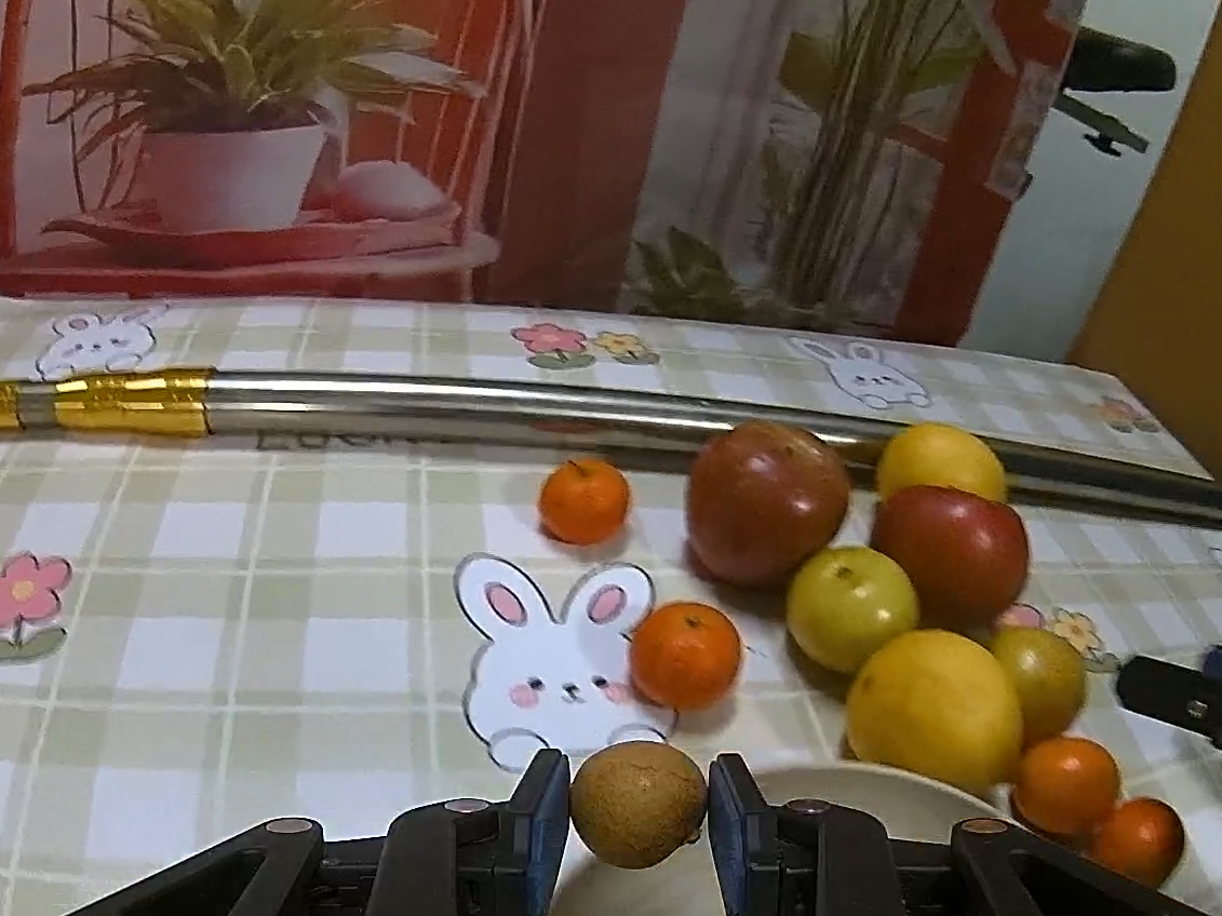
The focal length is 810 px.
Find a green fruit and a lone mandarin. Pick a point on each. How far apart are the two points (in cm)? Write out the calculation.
Green fruit: pixel (853, 606), depth ≈ 26.9 cm
Lone mandarin: pixel (583, 497), depth ≈ 30.6 cm
Offset in the image plane ≈ 10.2 cm
Depth offset = 30.6 − 26.9 = 3.7 cm
Straight-line distance = √(offset in the image plane² + depth offset²) = √(10.2² + 3.7²) = 10.9 cm
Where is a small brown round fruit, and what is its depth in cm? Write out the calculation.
Location: (636, 802)
Edges: (639, 740), (639, 870)
Span in the image = 870 − 740 = 130 px
True span ≈ 2.4 cm
Distance = focal length × true span / span in the image = 810 × 2.4 / 130 = 15.0 cm
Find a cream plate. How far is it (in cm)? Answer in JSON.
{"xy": [864, 787], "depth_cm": 23.0}
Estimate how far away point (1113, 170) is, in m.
0.864
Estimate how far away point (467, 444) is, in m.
0.352
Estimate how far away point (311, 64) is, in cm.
46.1
